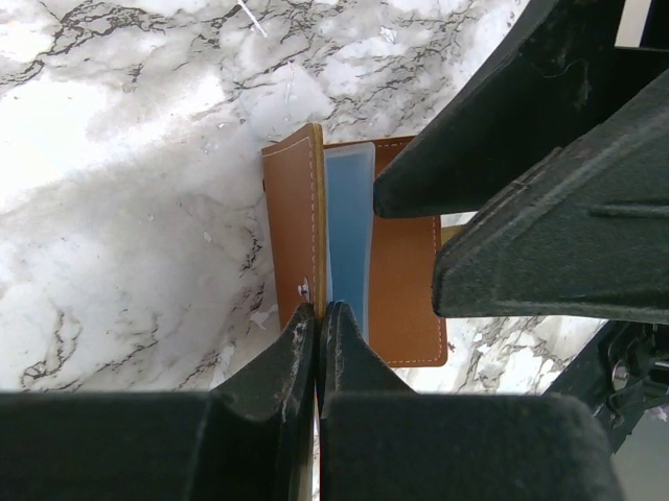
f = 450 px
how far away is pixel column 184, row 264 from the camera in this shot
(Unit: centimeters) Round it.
19 centimeters from the camera.
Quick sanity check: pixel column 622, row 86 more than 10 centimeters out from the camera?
yes
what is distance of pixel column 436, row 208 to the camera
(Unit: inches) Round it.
6 inches, roughly.
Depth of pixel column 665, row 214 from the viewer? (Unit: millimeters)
Pixel column 665, row 214 sits about 85 millimeters away.
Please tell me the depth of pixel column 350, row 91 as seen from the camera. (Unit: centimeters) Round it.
Somewhere near 23 centimeters.
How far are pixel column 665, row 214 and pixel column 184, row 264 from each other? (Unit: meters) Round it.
Around 0.16 meters, point to point.
